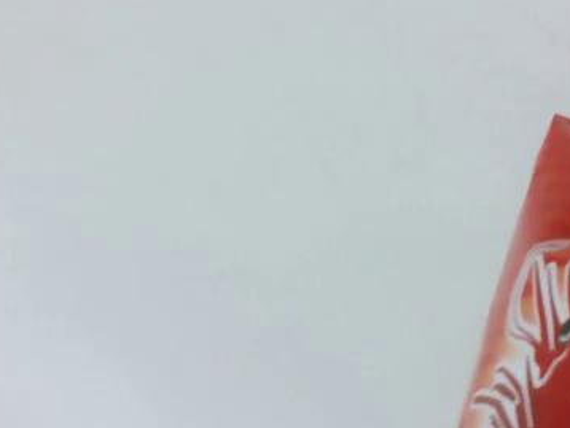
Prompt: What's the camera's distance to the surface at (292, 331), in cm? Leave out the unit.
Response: 42.2

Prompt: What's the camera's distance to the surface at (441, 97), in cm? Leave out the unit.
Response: 26.7

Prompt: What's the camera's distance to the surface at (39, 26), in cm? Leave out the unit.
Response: 34.4

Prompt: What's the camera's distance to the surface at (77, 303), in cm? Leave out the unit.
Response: 52.7

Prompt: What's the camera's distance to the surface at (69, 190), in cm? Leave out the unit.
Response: 42.8

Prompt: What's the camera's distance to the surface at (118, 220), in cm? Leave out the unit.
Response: 42.5

